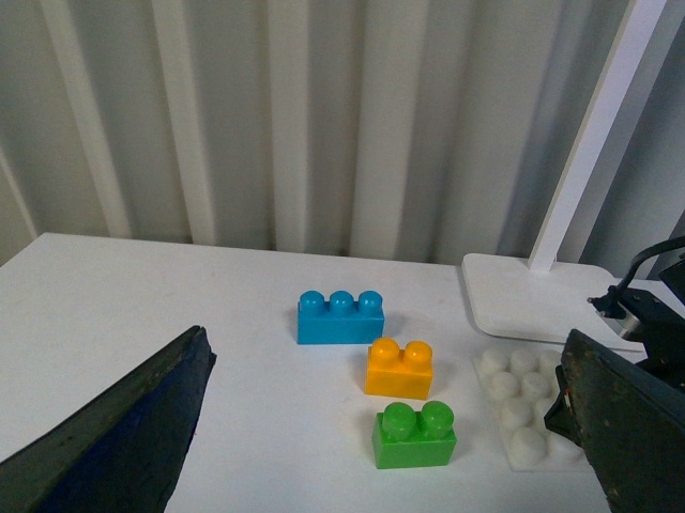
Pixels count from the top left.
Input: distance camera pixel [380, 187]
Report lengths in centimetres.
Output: Approximately 64.5 centimetres
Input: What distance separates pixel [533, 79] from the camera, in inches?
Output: Approximately 21.5 inches
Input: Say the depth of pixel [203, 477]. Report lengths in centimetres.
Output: Approximately 35.8 centimetres
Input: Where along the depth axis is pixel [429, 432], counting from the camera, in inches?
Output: Approximately 14.0 inches
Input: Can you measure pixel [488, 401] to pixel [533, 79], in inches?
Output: Approximately 16.0 inches
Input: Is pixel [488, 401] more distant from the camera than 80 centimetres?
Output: No
